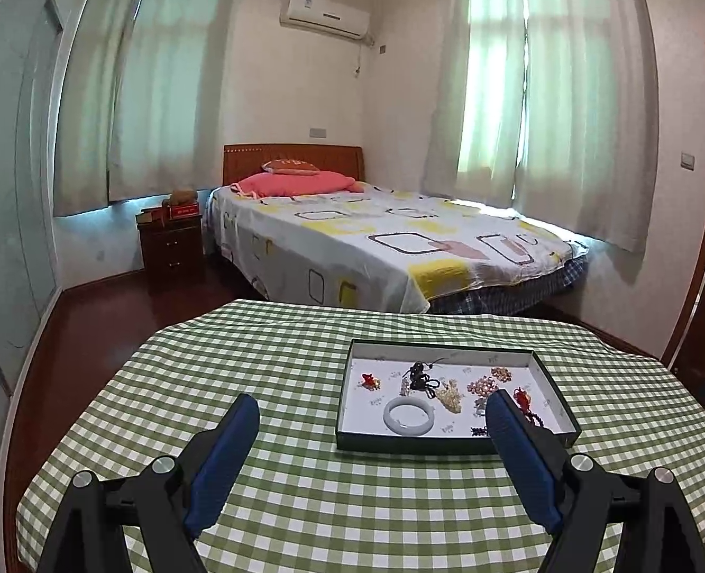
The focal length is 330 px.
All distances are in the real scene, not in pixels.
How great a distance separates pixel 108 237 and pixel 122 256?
18.9cm

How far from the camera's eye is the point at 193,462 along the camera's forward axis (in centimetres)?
7.3

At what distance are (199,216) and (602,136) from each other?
8.277 ft

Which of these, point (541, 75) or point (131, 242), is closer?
point (541, 75)

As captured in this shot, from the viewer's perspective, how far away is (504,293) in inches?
41.09

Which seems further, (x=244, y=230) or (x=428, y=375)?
(x=244, y=230)

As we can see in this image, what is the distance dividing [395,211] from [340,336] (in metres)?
1.153

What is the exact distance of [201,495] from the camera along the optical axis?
6.4 centimetres

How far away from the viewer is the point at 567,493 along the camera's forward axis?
5.6cm

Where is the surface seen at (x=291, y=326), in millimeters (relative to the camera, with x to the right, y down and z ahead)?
(-121, 77, 631)

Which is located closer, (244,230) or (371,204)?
(244,230)

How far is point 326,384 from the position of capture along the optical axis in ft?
1.557

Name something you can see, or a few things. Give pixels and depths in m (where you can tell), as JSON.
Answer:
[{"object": "dark nightstand", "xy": [171, 242], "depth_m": 1.924}, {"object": "small red charm", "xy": [368, 380], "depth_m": 0.474}, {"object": "green-and-white checked cloth", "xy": [368, 511], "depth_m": 0.276}, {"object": "bed", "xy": [395, 242], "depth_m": 1.006}, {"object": "white bangle", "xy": [388, 418]}, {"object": "shallow dark-rimmed tray", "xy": [452, 443], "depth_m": 0.333}]

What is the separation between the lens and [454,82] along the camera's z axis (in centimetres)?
191.9

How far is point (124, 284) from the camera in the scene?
202.5 cm

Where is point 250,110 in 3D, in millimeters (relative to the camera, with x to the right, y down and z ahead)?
(-850, -1455, 2304)

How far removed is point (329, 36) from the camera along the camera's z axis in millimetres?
2392

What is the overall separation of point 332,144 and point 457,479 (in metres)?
2.998
